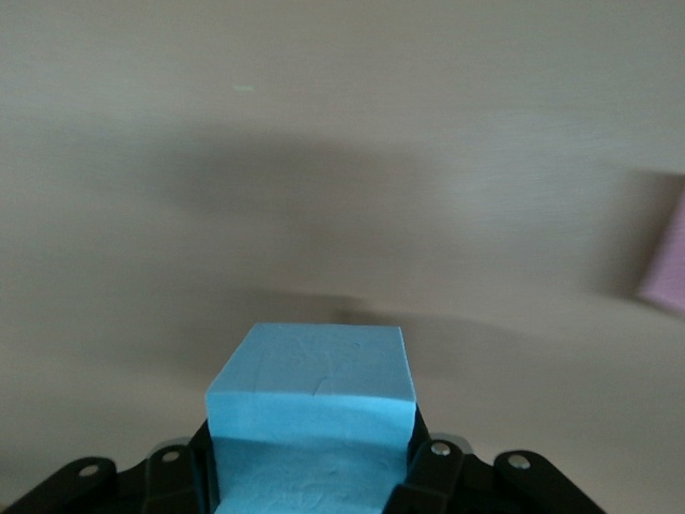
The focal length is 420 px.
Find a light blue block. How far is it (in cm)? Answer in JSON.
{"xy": [313, 402], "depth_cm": 11.4}
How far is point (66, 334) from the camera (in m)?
0.234
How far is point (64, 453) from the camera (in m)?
0.251
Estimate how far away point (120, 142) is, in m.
0.210
